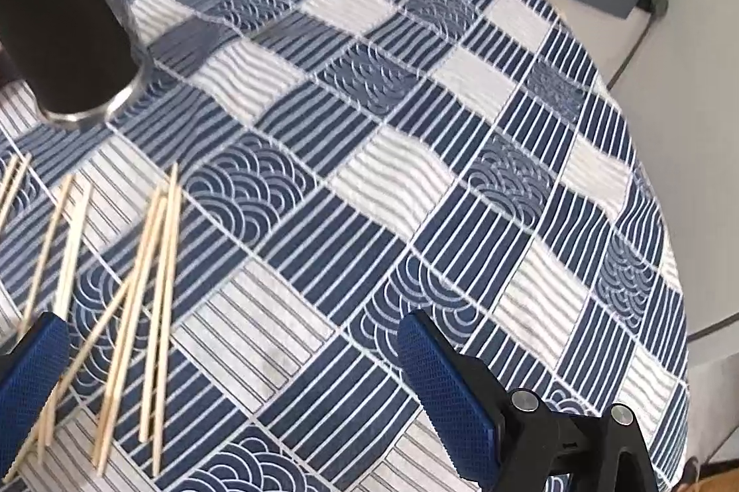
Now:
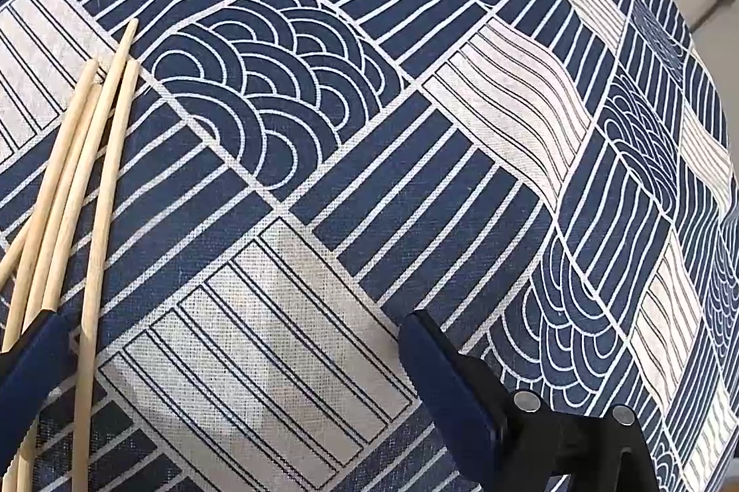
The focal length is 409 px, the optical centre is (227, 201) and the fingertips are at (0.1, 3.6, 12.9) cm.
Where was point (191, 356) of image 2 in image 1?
[214, 324]
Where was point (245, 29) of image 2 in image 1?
[233, 164]
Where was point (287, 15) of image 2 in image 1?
[254, 153]
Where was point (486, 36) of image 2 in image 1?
[375, 141]
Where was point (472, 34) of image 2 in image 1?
[365, 142]
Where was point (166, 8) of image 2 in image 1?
[191, 154]
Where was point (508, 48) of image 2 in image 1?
[388, 146]
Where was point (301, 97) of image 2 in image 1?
[261, 198]
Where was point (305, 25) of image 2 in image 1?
[264, 158]
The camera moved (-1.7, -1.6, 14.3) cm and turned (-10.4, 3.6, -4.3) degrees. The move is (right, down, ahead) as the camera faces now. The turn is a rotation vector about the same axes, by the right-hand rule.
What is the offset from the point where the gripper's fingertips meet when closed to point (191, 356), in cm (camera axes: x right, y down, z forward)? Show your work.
Match in image 1: (214, 324)
Lens distortion: small
With the camera's turn undone = (214, 324) rotated by (10.4, -3.6, 4.3) degrees = (183, 245)
Parallax in y = 245 - 356 = -111 px
Pixels from centre = 245 - 201 = 44 px
Depth = (focal length * move down - pixels from centre * move ahead) / parallax = (409 * (-1.6) - 44 * 14.3) / (-111) = (-654.4 - 629.2) / (-111) = -1283.6 / (-111) = 11.6 cm
Right of the camera ≈ -1.1 cm
Down from the camera ≈ 4.6 cm
From the fingertips = (right, down, depth) - fingertips = (-1.1, 4.6, 11.6) - (0.1, 3.6, 12.9) = (-1.2, 1.0, -1.3) cm
Between the fingers? yes
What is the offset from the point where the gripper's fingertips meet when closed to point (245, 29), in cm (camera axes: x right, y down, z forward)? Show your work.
Match in image 1: (233, 164)
Lens distortion: too large to triangulate
Depth by eye ≈ 14.5 cm
Right of the camera ≈ 0.7 cm
Down from the camera ≈ -6.5 cm
From the fingertips = (right, down, depth) - fingertips = (0.7, -6.5, 14.5) - (0.1, 3.6, 12.9) = (0.6, -10.1, 1.6) cm
Between the fingers? no
